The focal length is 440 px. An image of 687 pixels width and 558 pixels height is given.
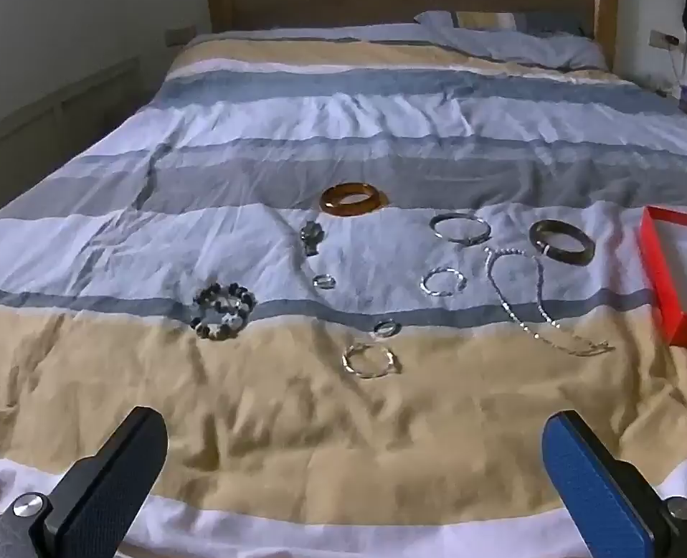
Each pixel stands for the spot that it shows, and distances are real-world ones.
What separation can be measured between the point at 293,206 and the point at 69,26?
1.588 meters

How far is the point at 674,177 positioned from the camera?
57.6 centimetres

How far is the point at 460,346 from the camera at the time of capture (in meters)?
0.335

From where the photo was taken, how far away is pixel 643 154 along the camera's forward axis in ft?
2.173

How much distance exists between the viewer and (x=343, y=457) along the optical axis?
263 mm

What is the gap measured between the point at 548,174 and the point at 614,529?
0.614m

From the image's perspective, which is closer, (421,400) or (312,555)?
(312,555)

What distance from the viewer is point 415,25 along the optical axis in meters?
1.469

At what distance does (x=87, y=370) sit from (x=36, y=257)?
257 mm

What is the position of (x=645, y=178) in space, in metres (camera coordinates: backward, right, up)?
(-0.572, 0.480, 0.161)

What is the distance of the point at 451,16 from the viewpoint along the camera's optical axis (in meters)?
1.560

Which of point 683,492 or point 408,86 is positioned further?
point 408,86

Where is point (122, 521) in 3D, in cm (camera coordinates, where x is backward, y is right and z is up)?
(-7.6, -4.8, -5.2)

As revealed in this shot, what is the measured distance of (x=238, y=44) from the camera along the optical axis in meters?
1.409

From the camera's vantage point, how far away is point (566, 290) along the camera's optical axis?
0.379 metres

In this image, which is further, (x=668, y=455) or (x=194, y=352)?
(x=194, y=352)

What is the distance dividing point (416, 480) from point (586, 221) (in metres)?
0.396

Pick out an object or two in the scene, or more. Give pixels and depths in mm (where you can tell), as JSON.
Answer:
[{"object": "dark bangle", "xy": [560, 240]}, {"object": "bed", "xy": [272, 440], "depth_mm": 280}, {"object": "chain necklace", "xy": [531, 297]}, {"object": "thin silver hoop", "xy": [370, 361]}]
